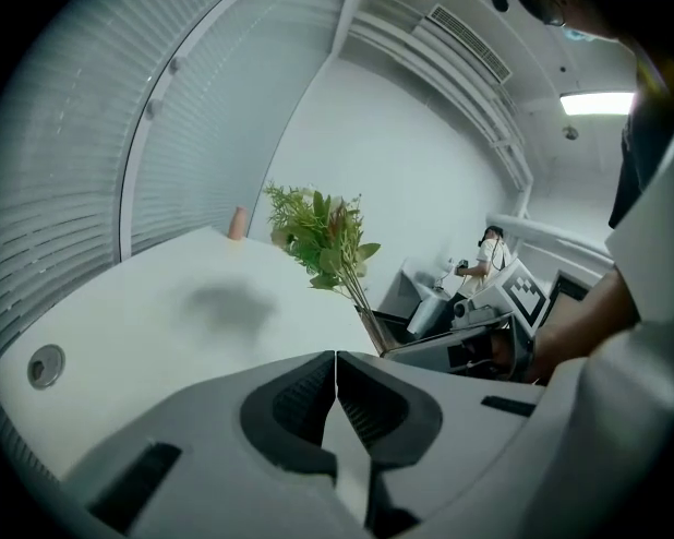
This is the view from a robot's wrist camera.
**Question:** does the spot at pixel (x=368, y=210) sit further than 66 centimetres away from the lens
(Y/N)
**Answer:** Y

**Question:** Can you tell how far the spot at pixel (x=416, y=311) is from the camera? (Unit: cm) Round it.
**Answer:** 158 centimetres

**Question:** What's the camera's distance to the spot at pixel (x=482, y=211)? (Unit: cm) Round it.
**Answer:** 190 centimetres

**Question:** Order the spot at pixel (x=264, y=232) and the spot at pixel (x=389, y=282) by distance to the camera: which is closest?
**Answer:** the spot at pixel (x=264, y=232)

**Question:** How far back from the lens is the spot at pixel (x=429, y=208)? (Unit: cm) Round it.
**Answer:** 173 centimetres

